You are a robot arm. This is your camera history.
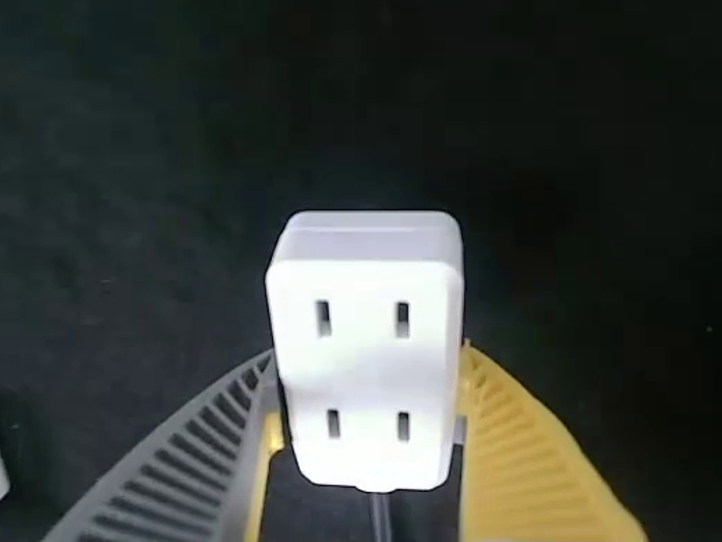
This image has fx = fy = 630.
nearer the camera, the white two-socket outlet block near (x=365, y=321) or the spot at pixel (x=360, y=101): The white two-socket outlet block near (x=365, y=321).
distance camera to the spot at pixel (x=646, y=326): 13.8 centimeters.
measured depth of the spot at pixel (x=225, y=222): 14.0 centimeters.
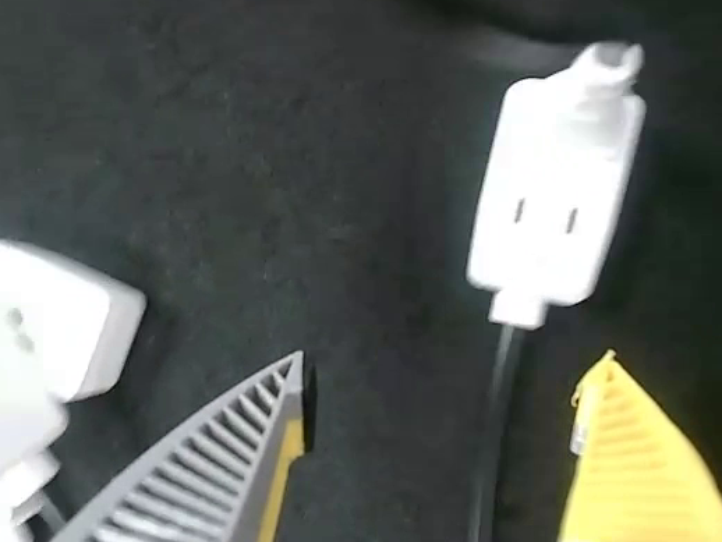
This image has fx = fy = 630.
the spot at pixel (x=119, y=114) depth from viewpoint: 17.7 centimeters.
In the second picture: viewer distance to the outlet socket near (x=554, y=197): 15.0 centimeters.
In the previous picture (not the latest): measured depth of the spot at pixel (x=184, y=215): 14.0 centimeters.
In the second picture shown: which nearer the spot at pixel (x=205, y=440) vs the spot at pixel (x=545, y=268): The spot at pixel (x=205, y=440).
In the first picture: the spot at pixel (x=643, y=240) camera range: 13.3 centimeters.
